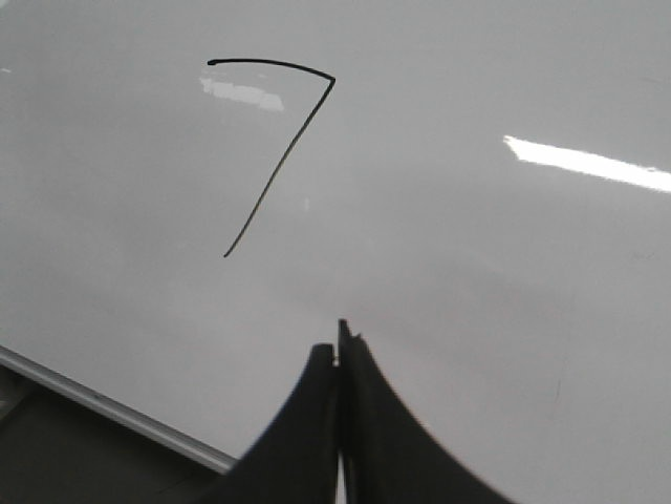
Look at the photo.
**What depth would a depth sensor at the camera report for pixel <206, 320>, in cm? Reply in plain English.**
Roughly 42.3cm.

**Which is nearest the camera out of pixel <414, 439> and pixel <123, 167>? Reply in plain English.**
Should be pixel <414, 439>.

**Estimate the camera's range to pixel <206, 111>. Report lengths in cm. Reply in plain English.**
It's 41.8cm away.

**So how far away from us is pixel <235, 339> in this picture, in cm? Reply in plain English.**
Roughly 41.0cm.

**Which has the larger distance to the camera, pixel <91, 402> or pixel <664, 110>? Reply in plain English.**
Pixel <91, 402> is more distant.

